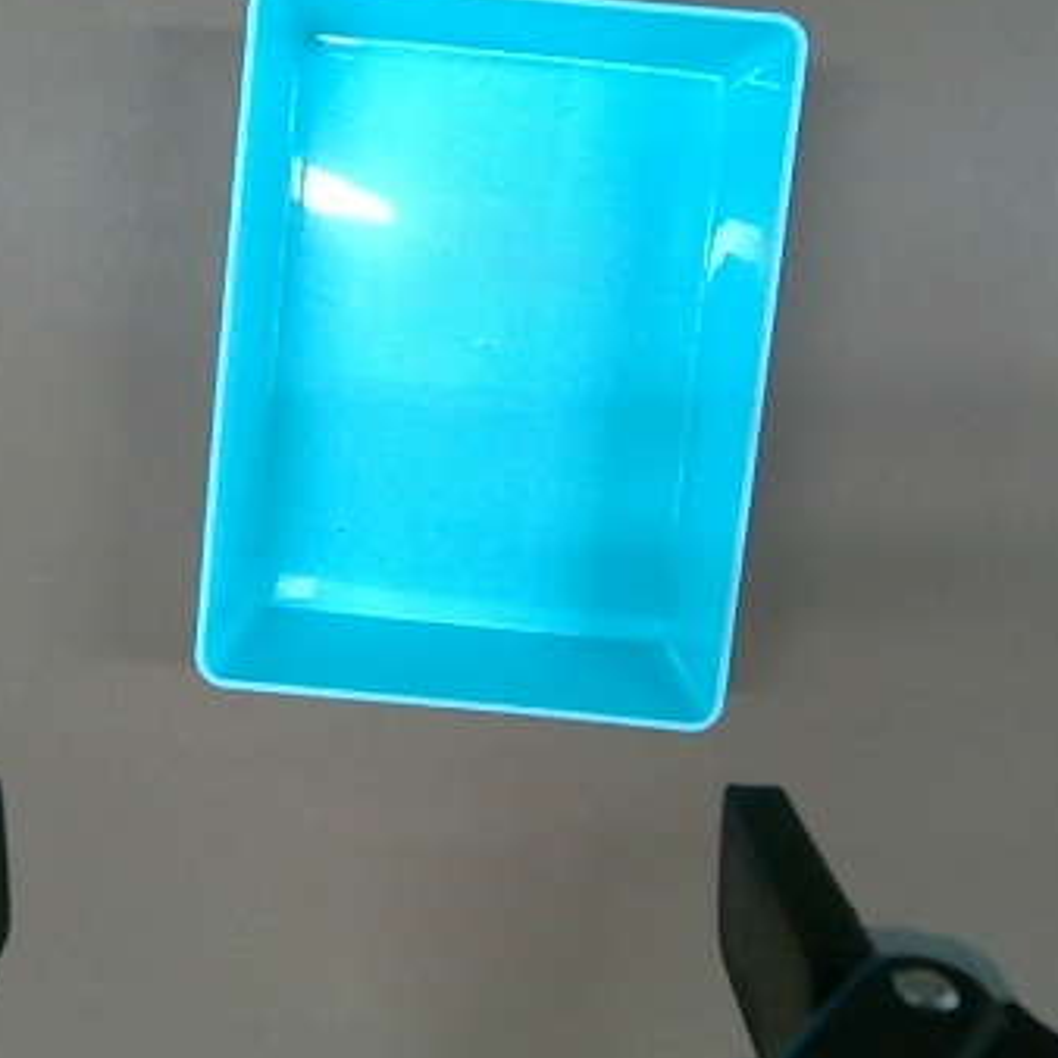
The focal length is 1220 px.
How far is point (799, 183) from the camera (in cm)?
62.8
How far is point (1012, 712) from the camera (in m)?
0.658
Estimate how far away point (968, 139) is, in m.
0.626
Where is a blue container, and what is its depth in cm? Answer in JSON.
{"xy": [514, 195], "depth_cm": 62.8}
